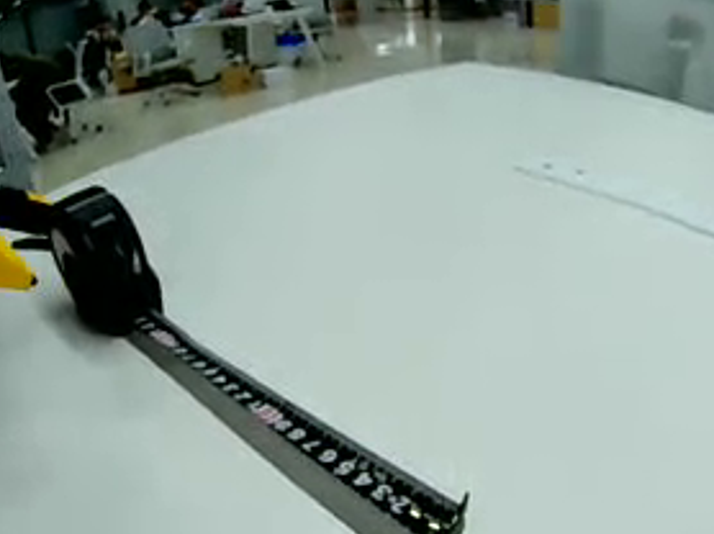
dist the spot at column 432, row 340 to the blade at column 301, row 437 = 94 mm
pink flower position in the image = Not in view
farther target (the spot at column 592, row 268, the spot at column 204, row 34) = The spot at column 204, row 34
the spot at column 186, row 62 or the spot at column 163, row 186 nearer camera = The spot at column 163, row 186
